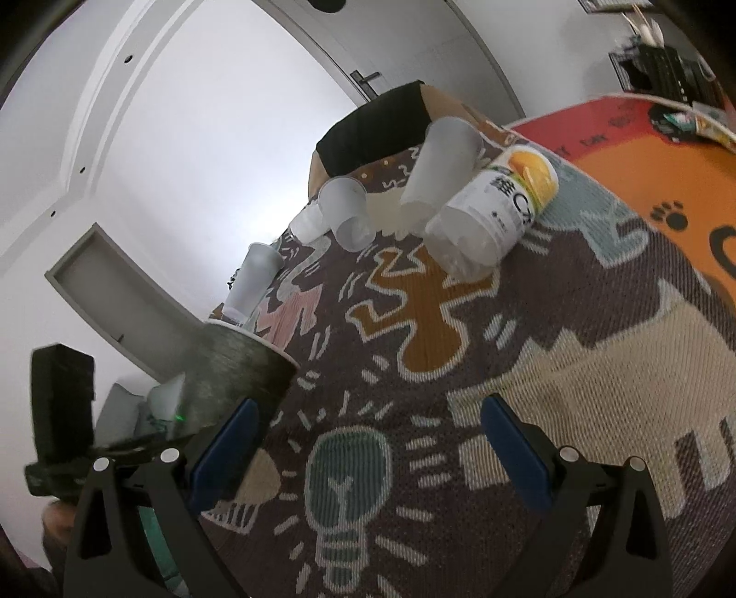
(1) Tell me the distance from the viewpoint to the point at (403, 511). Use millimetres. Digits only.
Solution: 135
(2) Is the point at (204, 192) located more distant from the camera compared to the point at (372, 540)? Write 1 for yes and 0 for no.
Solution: 1
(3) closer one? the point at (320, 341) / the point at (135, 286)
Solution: point at (320, 341)
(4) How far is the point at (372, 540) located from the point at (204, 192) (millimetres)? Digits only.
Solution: 2324
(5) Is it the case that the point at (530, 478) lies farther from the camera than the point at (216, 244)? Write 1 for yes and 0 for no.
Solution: 0
